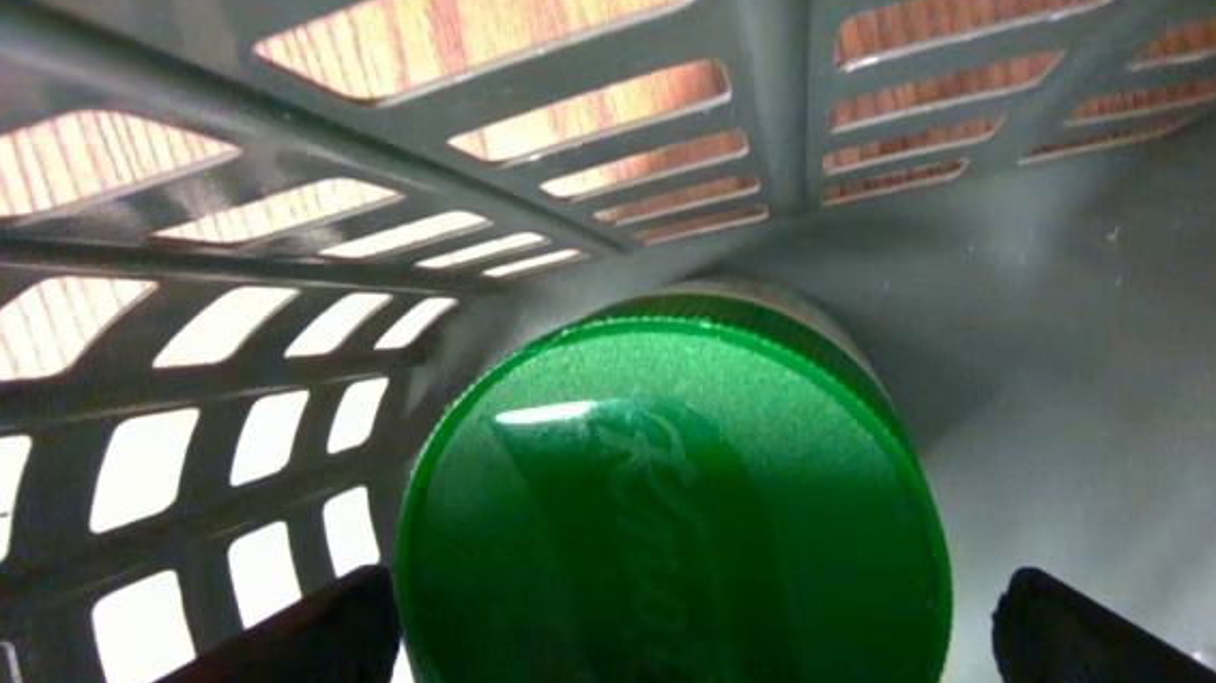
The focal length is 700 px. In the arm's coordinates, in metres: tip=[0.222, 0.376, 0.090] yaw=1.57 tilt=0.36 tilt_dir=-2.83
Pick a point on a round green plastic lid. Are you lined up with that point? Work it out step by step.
Round green plastic lid: at (677, 580)
Where the gripper would land: (682, 605)
Offset right in the image ≈ 0.001 m
Offset up in the image ≈ 0.009 m
Image right, in the arm's axes = (cos(yaw), sin(yaw)) = (cos(1.57), sin(1.57)) = (0.001, 1.000)
Image up, in the arm's axes = (-sin(yaw), cos(yaw)) = (-1.000, 0.001)
Move = offset right * image right + offset up * image up = 0.001 * (0.001, 1.000) + 0.009 * (-1.000, 0.001) = (-0.009, 0.001) m
Target = tip + move = (0.222, 0.376) + (-0.009, 0.001) = (0.213, 0.377) m
Distance to move = sqrt((-0.009)^2 + 0.001^2) = 0.009 m
Lined up (within 0.02 m)? 0.009 < 0.02, so yes
